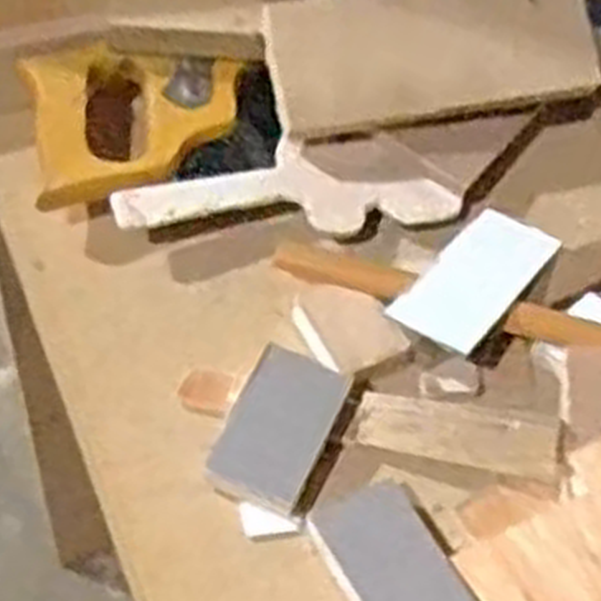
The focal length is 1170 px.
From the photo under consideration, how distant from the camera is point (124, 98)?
664 mm

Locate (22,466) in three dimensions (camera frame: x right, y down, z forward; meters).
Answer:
(-0.337, 0.201, 1.388)

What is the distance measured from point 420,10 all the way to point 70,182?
19.9cm

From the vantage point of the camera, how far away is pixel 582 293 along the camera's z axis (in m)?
0.601

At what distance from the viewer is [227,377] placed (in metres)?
0.566

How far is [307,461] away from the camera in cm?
53.1

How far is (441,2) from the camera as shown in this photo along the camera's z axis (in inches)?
24.93

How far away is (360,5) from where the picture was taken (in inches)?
24.43

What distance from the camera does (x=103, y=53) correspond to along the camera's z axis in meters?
0.635

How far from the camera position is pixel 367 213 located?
0.623m

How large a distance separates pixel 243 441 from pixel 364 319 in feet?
0.304

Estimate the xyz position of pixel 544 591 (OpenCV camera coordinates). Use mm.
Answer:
(101, 123, 500)

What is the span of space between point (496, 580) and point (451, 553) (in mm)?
22

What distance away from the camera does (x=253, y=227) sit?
0.624 metres

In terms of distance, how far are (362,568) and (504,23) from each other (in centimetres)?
29.8

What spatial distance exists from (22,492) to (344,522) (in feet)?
3.053

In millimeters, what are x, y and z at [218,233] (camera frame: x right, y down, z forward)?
(-44, -35, 623)

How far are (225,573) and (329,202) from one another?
206 millimetres
